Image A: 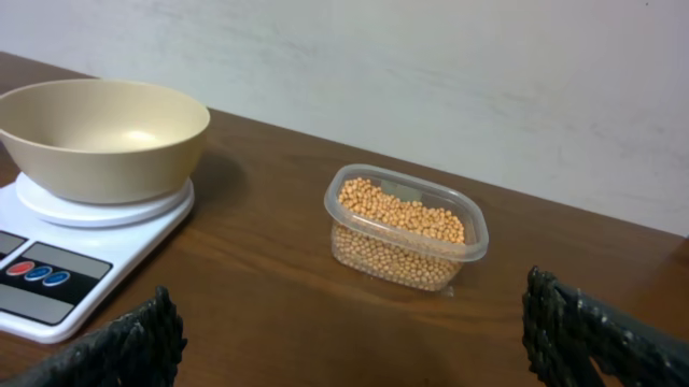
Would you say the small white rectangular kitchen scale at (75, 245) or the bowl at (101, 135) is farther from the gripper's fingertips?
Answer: the bowl
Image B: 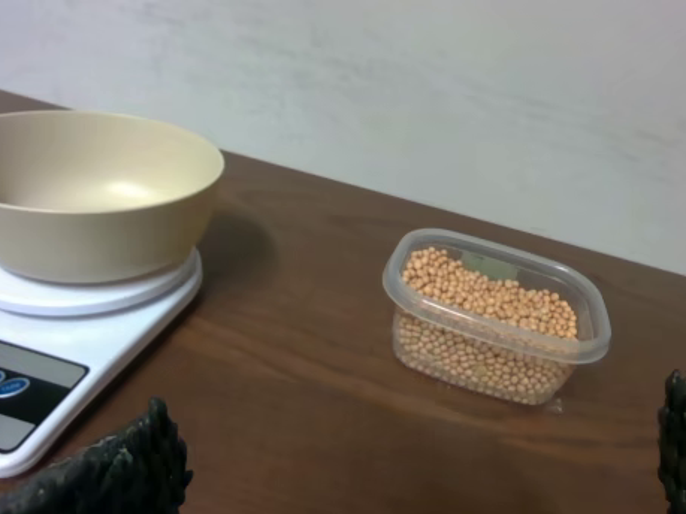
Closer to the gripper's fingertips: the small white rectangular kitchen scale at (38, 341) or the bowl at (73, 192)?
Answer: the small white rectangular kitchen scale
